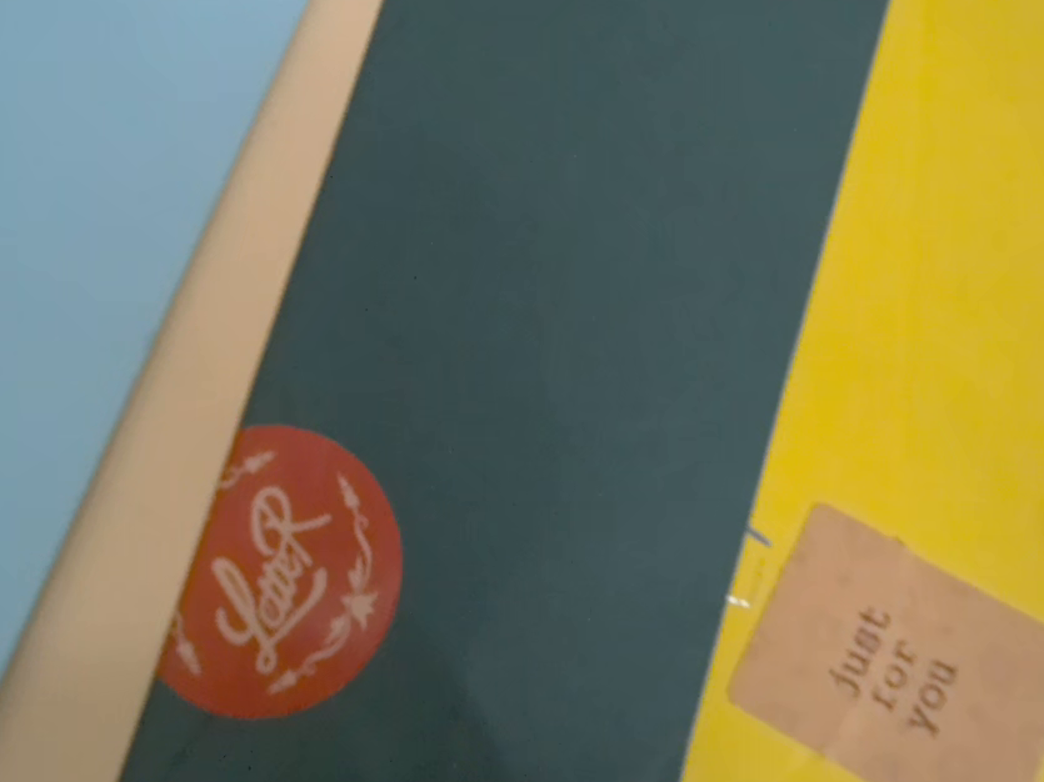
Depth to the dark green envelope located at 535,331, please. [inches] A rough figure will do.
4 inches

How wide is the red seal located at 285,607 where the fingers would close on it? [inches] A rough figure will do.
1 inch

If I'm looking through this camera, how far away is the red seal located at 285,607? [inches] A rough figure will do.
4 inches

